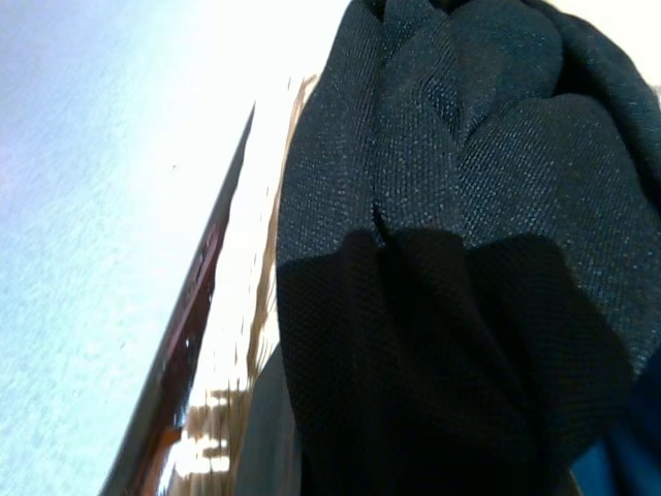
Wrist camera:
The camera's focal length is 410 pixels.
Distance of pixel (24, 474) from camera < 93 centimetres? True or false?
true
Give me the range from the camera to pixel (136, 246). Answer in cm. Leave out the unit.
61.6
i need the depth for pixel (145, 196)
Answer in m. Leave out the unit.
0.657
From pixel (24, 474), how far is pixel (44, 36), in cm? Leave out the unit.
82.2
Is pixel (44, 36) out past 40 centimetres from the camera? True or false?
true
